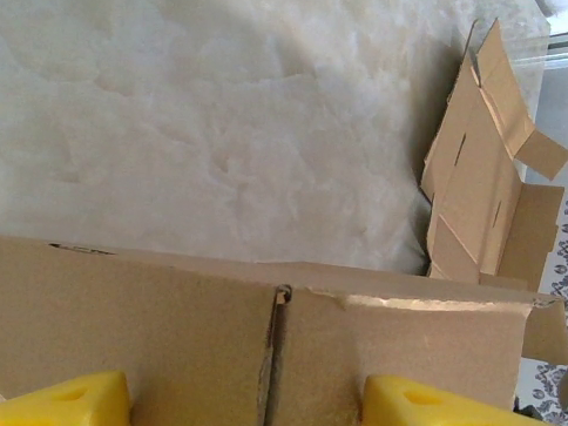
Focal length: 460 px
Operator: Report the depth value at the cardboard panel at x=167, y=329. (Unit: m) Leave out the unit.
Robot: 0.089
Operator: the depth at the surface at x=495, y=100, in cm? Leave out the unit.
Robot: 53.6
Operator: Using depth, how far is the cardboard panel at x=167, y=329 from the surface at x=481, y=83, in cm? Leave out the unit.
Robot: 50.1
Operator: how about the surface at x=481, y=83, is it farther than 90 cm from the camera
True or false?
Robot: False.
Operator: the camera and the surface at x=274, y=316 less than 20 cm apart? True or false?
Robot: True.
